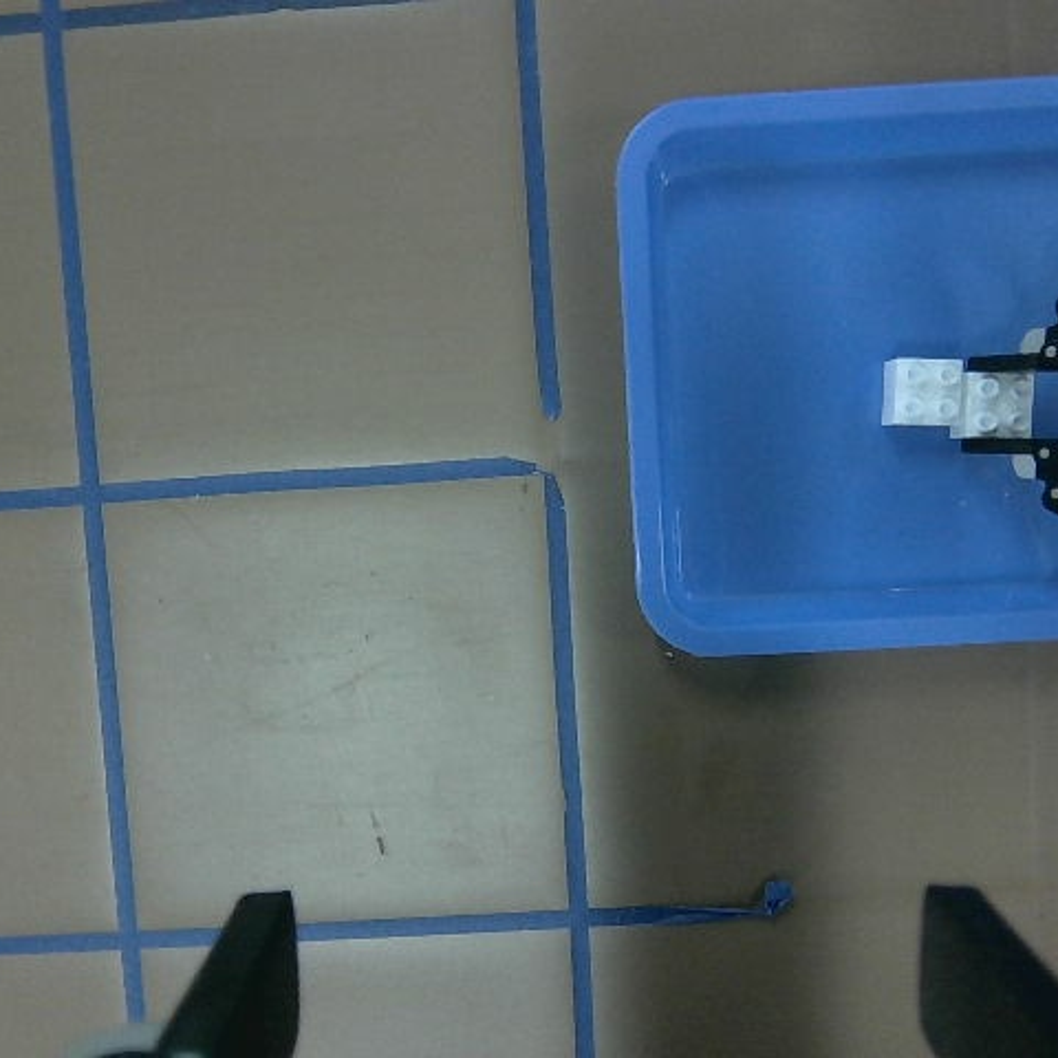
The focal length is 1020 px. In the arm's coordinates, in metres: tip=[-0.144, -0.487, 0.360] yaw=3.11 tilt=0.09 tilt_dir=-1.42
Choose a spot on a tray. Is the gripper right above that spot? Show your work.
Tray: at (816, 236)
Going straight down, the gripper lands at: (578, 629)
Offset right in the image ≈ 0.124 m
Offset up in the image ≈ 0.195 m
Image right, in the arm's axes = (cos(yaw), sin(yaw)) = (cos(3.11), sin(3.11)) = (-1.000, 0.032)
Image up, in the arm's axes = (-sin(yaw), cos(yaw)) = (-0.032, -1.000)
Move = offset right · image right + offset up · image up = 0.124 · (-1.000, 0.032) + 0.195 · (-0.032, -1.000) = (-0.130, -0.191) m
Goal = tip + move = (-0.144, -0.487) + (-0.130, -0.191) = (-0.274, -0.678) m
Distance to move = √((-0.130)² + (-0.191)²) = 0.231 m
Lined up (within 0.02 m)? 0.231 ≥ 0.02, so no
